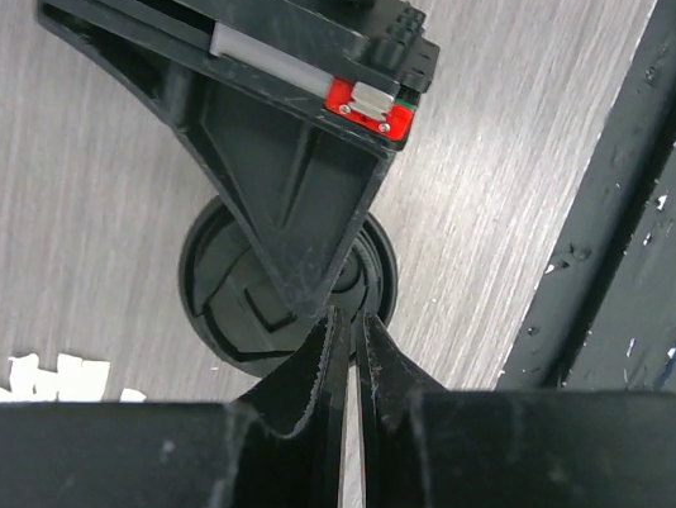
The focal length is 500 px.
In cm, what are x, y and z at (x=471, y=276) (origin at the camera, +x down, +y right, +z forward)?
(1.4, 8.1, 29.8)

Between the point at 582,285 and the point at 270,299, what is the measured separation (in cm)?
21.8

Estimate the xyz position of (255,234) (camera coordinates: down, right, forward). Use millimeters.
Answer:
(-6, -27, 166)

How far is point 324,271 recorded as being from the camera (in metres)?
0.168

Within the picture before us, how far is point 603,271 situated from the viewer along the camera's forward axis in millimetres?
304

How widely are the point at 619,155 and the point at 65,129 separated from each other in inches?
12.70

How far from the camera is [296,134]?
0.142 m

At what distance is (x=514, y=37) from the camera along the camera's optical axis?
10.52 inches

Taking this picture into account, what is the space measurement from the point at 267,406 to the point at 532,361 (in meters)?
0.288

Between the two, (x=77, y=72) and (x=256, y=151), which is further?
(x=77, y=72)

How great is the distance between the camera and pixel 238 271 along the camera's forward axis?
0.192 m

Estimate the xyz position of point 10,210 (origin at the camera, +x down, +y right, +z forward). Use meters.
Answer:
(-0.025, -0.191, 0.298)

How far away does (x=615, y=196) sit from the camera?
296mm

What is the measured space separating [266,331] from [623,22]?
0.251m

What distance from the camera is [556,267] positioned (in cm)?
31.0

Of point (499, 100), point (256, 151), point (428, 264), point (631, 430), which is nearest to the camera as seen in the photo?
point (631, 430)

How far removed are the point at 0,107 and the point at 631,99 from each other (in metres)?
0.357

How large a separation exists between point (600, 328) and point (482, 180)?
12.3 centimetres

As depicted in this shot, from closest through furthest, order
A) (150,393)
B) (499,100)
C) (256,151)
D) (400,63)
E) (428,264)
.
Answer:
(400,63)
(256,151)
(499,100)
(428,264)
(150,393)

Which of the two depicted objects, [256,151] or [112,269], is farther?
[112,269]

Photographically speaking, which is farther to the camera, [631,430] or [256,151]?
[256,151]

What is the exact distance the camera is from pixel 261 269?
0.192m

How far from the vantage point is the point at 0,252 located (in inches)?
11.95
